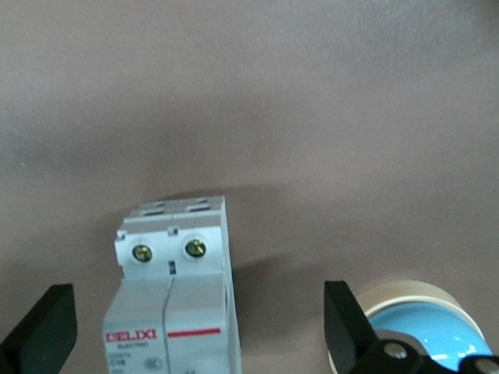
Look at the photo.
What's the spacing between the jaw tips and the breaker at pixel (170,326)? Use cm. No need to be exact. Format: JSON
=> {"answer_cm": 4}
